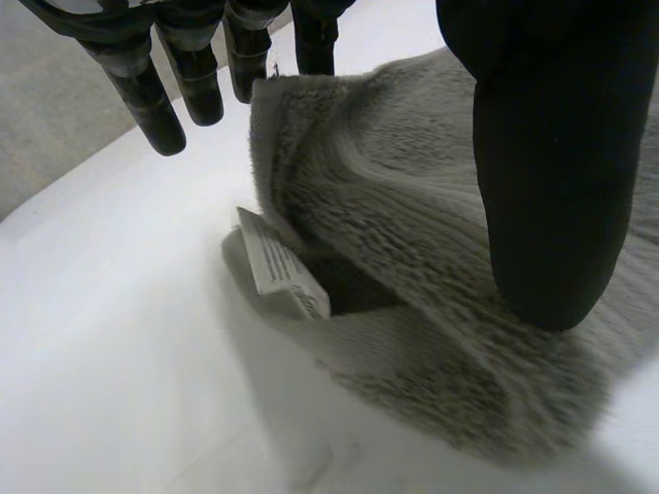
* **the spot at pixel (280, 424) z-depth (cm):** 14
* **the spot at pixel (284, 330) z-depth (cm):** 17
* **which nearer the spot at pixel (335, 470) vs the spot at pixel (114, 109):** spot at pixel (335, 470)
